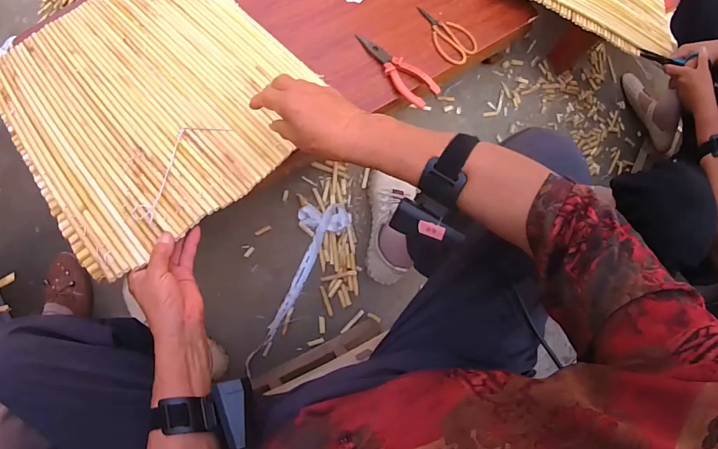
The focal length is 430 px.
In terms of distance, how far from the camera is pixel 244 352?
28.49 inches

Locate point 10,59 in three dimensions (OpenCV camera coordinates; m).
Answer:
(-0.514, -0.229, 0.439)

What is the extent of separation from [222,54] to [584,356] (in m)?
0.568

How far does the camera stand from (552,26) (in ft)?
3.064

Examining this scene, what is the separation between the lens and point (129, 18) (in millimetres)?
519

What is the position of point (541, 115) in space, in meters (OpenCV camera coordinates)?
(0.433, -0.228, 0.900)

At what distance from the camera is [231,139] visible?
50.6 cm

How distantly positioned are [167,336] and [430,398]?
0.809ft

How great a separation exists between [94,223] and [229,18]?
14.79 inches

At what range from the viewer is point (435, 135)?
36.1 centimetres

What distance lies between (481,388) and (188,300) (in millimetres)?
291

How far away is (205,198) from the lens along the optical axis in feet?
1.521

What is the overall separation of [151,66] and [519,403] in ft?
1.883

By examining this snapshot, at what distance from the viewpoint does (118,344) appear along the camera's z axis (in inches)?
15.71

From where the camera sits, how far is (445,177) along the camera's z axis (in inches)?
13.53

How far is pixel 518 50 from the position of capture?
91.1 cm

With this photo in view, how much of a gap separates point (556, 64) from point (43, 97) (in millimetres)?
1076

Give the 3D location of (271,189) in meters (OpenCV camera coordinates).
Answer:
(-0.160, -0.063, 0.764)
